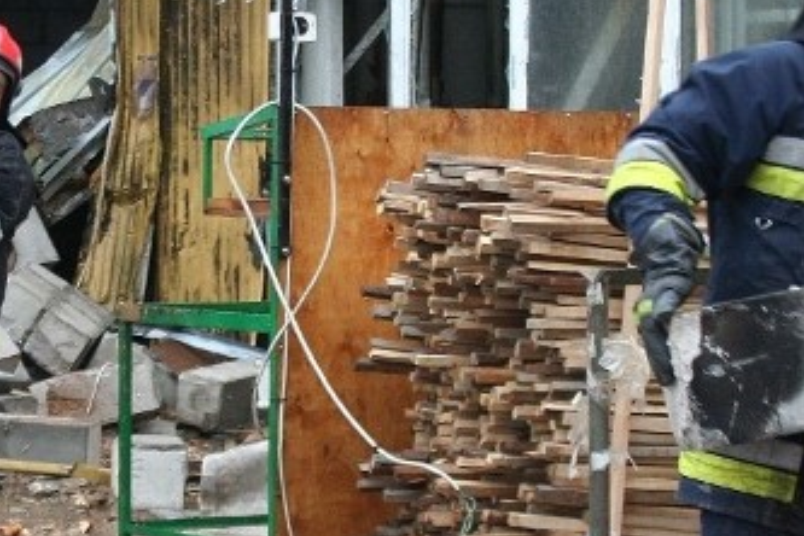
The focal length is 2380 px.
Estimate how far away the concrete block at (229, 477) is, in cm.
1042.2
